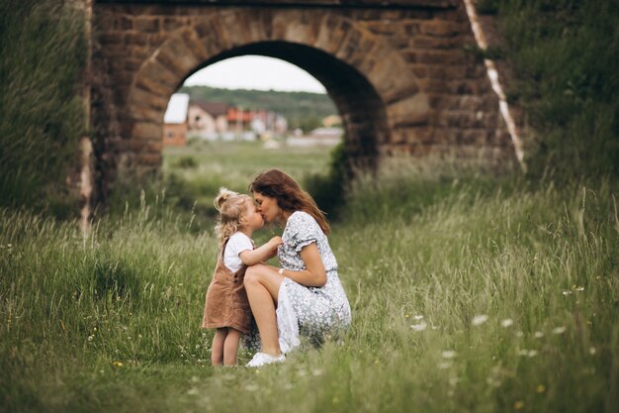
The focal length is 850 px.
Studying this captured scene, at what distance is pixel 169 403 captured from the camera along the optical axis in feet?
13.1

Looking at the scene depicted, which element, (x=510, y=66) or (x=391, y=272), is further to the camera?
(x=510, y=66)

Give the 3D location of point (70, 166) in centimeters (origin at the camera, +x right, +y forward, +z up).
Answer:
(-275, 976, 46)

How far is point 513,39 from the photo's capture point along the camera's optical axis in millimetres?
11367

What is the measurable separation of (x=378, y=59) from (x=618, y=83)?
10.4ft

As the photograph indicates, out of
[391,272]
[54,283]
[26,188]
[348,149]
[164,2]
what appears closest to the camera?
[54,283]

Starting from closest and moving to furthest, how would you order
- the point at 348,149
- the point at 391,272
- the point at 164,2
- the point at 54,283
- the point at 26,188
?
1. the point at 54,283
2. the point at 391,272
3. the point at 26,188
4. the point at 164,2
5. the point at 348,149

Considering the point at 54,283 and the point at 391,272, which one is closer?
the point at 54,283

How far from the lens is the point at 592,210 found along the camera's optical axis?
7664mm

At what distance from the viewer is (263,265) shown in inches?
206

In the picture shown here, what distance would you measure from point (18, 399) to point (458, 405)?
2089 mm

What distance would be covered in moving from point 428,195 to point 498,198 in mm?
1181

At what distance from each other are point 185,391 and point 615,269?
269 centimetres

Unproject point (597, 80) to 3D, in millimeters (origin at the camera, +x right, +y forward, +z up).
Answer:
(3623, 10641, 1579)

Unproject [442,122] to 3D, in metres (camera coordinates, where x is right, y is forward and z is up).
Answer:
(1.90, 12.11, 1.20)

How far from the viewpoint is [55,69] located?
1008cm

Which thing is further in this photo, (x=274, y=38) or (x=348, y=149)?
(x=348, y=149)

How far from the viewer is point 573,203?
26.2 feet

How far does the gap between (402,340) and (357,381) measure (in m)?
0.64

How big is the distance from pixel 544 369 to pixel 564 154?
679 cm

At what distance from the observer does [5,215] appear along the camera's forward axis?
8234 millimetres

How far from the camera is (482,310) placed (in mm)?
4926

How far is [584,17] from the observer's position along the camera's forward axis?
11.3 m
